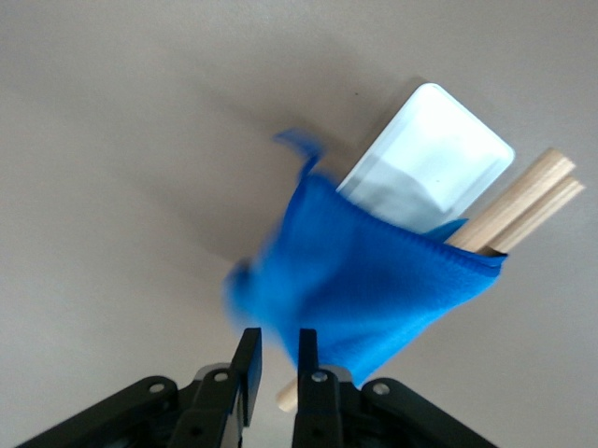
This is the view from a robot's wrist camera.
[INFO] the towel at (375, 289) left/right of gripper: right
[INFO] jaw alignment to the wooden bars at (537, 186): right: 0.13 m and up: 0.08 m
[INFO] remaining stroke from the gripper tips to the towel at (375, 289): 0.08 m
